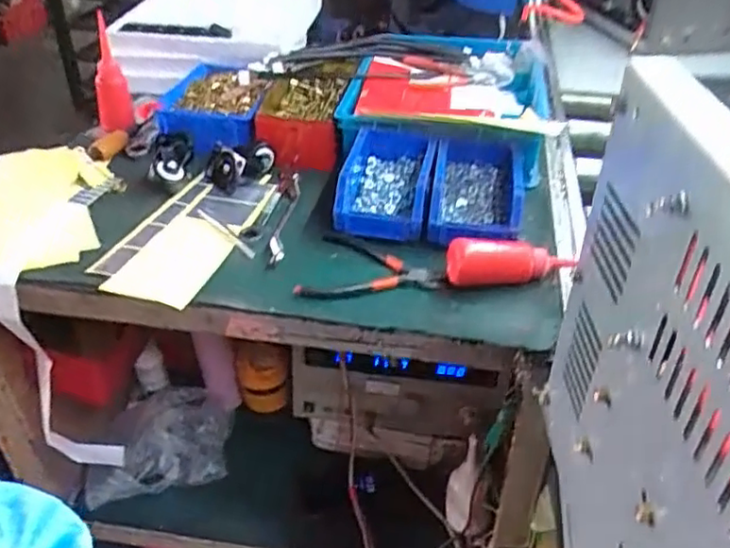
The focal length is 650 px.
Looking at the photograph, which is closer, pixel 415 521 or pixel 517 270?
pixel 517 270

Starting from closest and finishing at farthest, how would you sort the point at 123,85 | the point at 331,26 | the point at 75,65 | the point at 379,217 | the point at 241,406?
the point at 379,217 < the point at 123,85 < the point at 241,406 < the point at 331,26 < the point at 75,65

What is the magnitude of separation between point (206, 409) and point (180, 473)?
0.104 meters

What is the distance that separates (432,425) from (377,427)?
87mm

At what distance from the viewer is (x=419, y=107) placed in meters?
0.915

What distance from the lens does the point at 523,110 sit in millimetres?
893

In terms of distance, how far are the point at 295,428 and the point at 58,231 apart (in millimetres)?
535

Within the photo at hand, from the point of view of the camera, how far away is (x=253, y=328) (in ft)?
2.173

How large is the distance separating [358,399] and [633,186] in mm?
695

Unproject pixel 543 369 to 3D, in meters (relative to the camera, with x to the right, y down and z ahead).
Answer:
(0.165, 0.089, 0.600)

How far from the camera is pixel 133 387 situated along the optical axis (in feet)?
3.876

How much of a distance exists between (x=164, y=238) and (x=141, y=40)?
511 mm

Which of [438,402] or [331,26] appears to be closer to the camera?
[438,402]

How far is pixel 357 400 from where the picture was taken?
100.8 cm

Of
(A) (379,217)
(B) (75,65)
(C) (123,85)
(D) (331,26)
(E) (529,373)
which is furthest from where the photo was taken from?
(B) (75,65)

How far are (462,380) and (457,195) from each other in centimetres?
29.9

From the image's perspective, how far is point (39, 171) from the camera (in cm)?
86.2

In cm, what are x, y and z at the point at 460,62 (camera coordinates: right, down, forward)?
(14.9, -32.9, 101.2)

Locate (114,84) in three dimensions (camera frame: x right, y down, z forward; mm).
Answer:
(-367, -277, 950)

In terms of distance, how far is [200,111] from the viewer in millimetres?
893

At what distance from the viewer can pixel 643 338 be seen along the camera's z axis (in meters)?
0.361

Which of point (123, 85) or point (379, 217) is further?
point (123, 85)

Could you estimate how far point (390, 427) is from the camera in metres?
1.032
